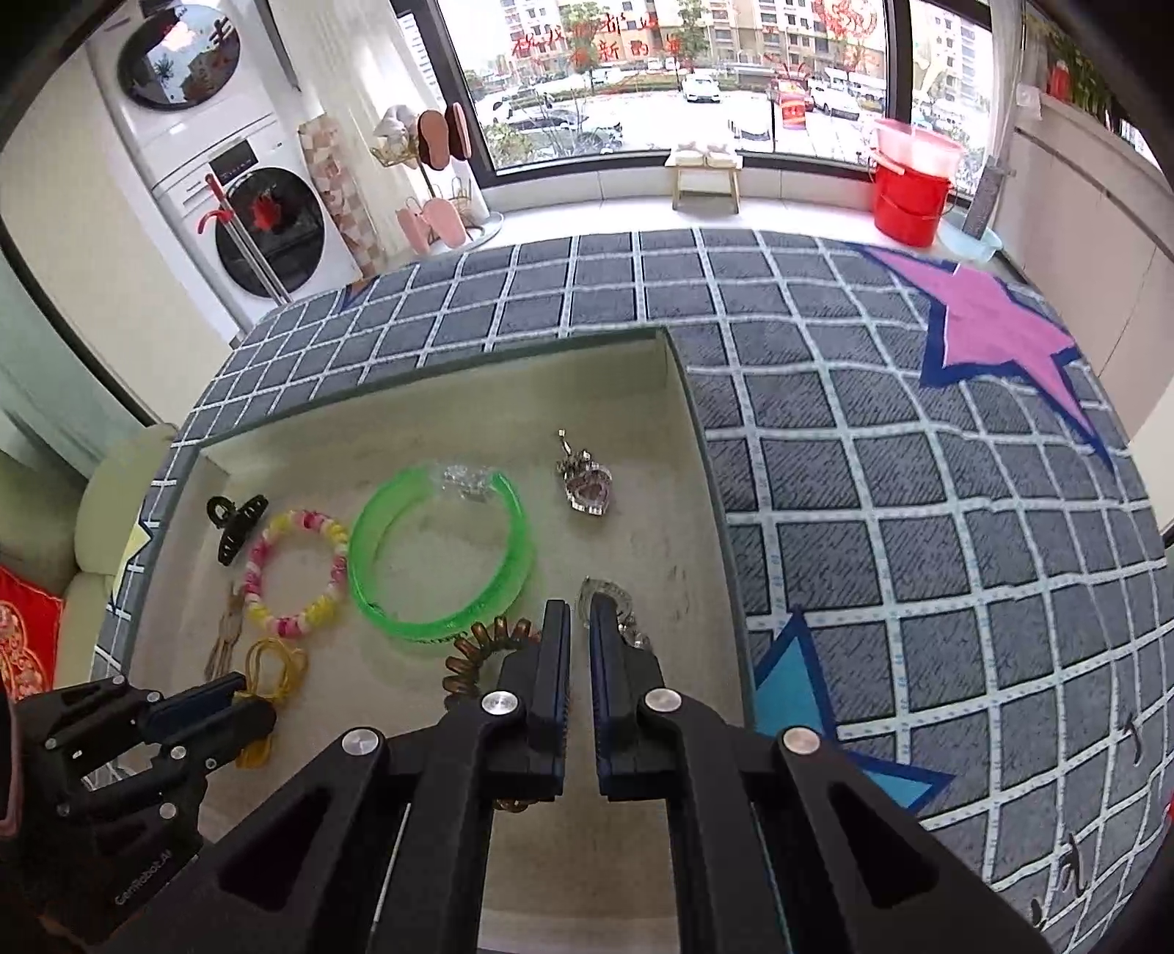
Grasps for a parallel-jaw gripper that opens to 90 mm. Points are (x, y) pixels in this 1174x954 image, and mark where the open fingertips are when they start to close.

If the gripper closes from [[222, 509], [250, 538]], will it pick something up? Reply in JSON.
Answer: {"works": true}

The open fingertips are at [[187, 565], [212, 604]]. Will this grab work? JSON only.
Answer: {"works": false, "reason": "misses"}

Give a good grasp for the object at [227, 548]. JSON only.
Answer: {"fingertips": [[203, 569], [266, 471]]}

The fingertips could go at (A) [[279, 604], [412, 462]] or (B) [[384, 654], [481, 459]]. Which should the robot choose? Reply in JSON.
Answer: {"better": "B", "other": "slips"}

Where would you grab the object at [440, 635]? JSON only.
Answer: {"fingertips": [[362, 638], [519, 469]]}

